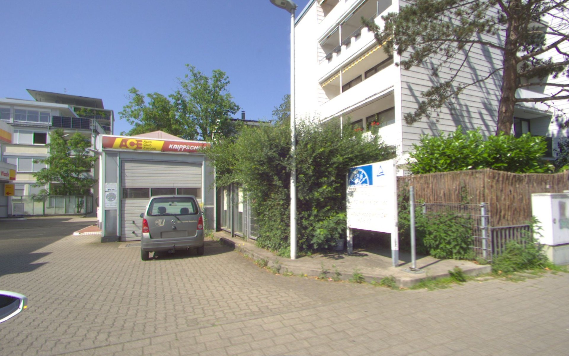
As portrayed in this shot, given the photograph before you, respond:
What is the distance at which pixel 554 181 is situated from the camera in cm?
650

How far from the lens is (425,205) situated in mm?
6719

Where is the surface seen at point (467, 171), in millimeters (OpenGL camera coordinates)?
(3677, 225, -5864)

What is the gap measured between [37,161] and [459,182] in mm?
36181

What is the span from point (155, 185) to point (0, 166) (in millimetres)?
18403

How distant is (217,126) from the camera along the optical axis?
37571mm

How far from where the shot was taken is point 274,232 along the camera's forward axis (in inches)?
275

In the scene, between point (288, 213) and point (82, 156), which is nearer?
point (288, 213)

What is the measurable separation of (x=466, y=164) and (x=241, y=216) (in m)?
7.06

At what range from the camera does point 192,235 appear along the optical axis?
7.65m

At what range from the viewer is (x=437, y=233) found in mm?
5909

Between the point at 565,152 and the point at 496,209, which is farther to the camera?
the point at 565,152

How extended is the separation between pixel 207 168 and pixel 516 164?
10.4 m

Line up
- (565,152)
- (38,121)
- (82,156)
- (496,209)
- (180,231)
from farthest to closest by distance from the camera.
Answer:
(38,121)
(82,156)
(565,152)
(180,231)
(496,209)

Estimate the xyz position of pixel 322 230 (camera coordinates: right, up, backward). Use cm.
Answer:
(75, -90, -576)

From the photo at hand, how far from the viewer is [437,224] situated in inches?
238

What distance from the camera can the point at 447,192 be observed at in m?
6.25

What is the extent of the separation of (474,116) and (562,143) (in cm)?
744

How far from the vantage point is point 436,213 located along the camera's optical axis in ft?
21.0

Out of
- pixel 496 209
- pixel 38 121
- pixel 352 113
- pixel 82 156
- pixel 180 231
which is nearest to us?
pixel 496 209

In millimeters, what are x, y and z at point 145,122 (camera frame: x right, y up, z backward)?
(-19159, 8088, -40018)

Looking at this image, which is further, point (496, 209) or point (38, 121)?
point (38, 121)

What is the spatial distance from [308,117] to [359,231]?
2.90 m
